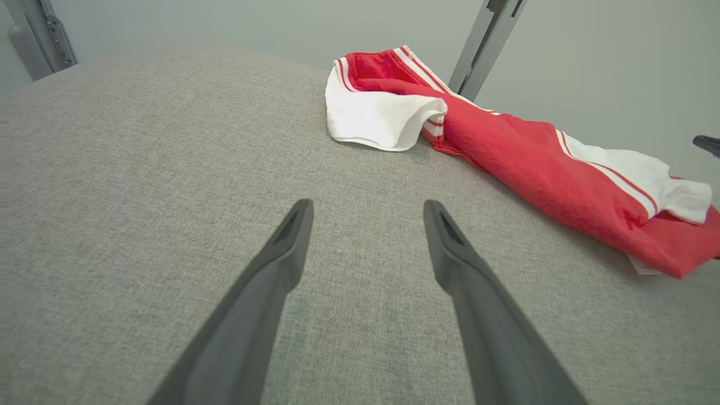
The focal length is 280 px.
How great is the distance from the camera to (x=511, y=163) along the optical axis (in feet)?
0.74

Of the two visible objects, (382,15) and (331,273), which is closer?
(331,273)

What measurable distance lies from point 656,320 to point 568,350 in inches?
3.56

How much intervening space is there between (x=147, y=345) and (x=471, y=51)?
70.1 centimetres

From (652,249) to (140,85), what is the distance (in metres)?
0.44

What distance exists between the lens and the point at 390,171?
224mm

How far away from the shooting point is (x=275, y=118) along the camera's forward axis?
245 millimetres

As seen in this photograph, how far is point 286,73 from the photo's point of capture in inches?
12.91

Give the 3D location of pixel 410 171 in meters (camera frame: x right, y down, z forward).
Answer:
(0.041, -0.019, 0.230)

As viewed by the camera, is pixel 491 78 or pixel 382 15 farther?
pixel 491 78

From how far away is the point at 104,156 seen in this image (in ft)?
0.58

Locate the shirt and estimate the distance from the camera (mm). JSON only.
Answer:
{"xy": [507, 152], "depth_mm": 229}

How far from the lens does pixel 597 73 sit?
59.0 centimetres

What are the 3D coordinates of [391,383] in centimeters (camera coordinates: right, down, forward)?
(1.4, 8.9, 12.5)

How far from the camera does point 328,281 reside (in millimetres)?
150

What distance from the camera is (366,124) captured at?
240 mm

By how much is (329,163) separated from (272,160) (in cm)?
4.3

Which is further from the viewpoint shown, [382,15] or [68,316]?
[382,15]
